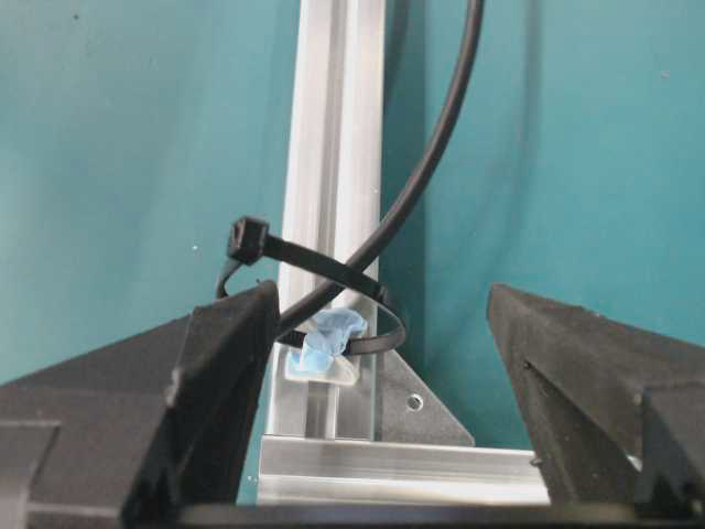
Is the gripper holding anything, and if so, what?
Nothing, as far as can be seen.
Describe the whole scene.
Silvery metal rails meet on a blue-green surface, with a flat metal corner plate at the joint. A black cable runs through a black zip tie looped near the joint, next to a small light blue piece. Two dark gripper fingers reach in from the lower left and right.
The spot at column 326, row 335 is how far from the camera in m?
About 0.194 meters
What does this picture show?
It shows a robot gripper's dark fingers open around a metal rail, where a black cable passes through a loose cable tie.
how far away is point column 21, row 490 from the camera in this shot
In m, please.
About 0.064 meters
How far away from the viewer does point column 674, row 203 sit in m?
About 0.267 meters
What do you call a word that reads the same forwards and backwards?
It is called a palindrome.
